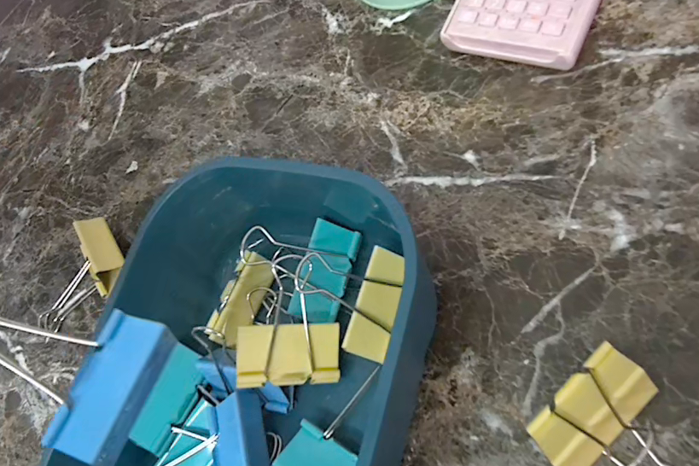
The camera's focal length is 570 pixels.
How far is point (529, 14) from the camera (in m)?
0.32
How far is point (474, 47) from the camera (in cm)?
33.4
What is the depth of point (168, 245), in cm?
31.9
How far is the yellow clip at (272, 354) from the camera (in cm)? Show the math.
Real size ≈ 5.0 cm
Edge pixels: (236, 357), (338, 351)
Size in the image = √((338 − 236)² + (357 − 351)²) = 102 px
Depth = focal length × real size ÷ size in the image = 570 × 5.0 ÷ 102 = 27.9 cm
